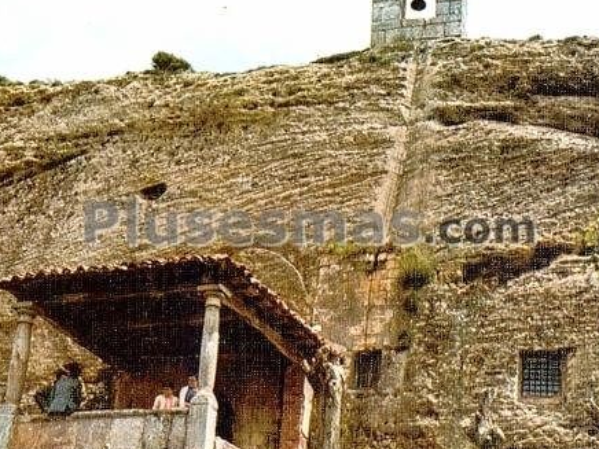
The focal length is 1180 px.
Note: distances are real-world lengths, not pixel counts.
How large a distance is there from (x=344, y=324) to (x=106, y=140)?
8.50m

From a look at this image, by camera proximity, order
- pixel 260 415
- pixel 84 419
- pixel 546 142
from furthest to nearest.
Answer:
pixel 546 142, pixel 260 415, pixel 84 419

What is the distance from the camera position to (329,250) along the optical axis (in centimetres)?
2134

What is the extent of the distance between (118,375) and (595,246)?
313 inches

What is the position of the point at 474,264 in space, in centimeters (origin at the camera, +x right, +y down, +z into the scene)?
(300, 68, 2021)

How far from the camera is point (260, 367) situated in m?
18.7

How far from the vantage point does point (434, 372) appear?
19.2 m

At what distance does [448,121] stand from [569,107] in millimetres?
2377

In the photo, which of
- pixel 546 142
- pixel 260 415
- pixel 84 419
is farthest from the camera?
pixel 546 142

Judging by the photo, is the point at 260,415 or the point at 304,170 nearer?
the point at 260,415

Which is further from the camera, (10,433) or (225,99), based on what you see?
(225,99)

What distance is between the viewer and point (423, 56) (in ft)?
85.0

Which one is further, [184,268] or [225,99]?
[225,99]

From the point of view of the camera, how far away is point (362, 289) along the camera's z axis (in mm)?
20633

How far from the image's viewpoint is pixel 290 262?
21.4 m

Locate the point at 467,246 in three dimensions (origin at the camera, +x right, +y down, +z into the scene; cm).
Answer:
(293, 38, 2054)

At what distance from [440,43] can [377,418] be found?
1039 cm

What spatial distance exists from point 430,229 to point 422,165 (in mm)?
1827

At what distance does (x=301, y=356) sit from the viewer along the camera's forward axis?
18.5 meters

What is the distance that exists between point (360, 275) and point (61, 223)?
7.14 meters

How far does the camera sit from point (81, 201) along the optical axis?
81.5ft

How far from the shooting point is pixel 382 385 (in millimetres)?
19368

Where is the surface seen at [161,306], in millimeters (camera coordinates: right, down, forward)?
(-2001, 1195, 17147)
